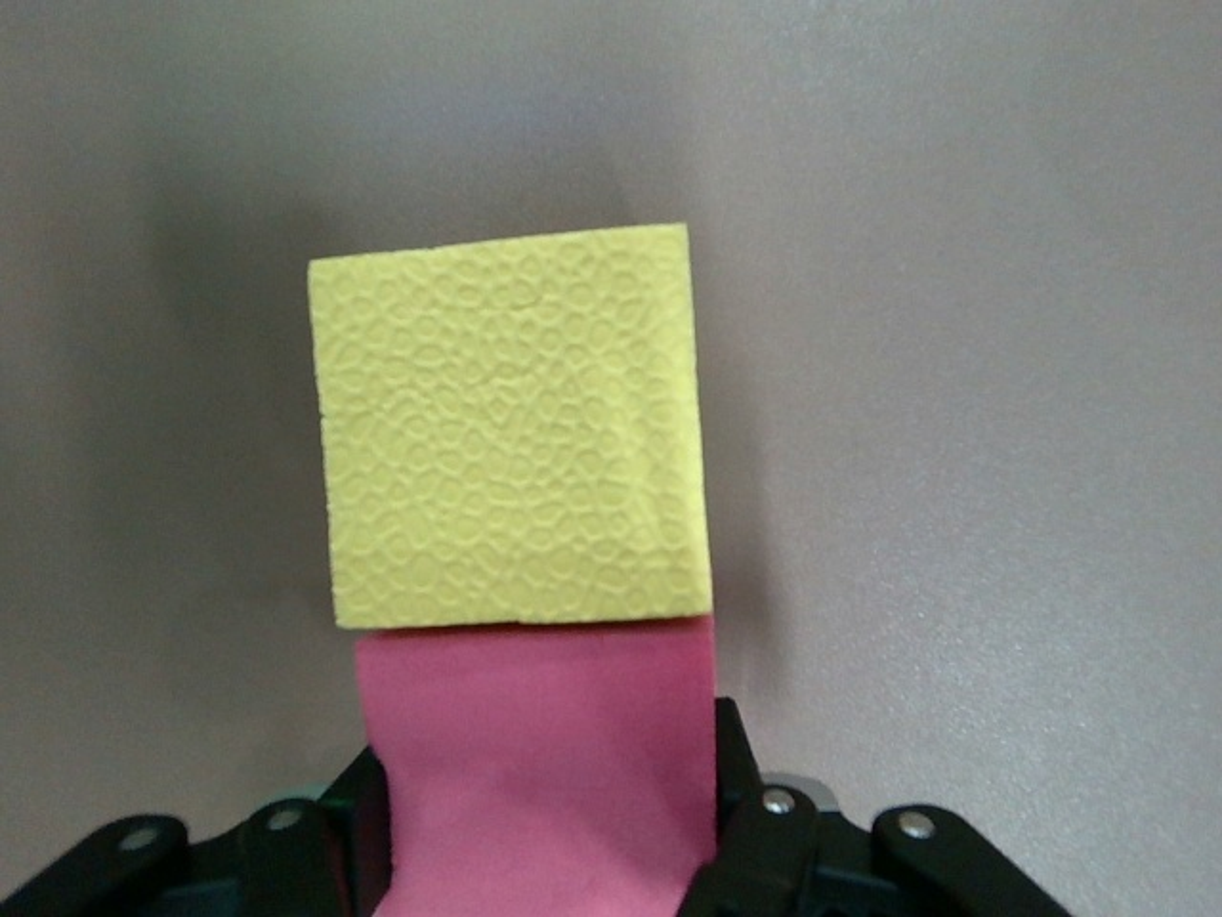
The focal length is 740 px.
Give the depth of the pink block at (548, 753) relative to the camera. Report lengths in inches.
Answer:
The depth is 5in.
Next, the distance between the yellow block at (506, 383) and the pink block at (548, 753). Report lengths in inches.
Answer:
roughly 2in
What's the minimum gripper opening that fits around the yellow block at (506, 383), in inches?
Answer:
I'd estimate 2in.
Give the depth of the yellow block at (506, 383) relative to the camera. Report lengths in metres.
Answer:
It's 0.11m away.
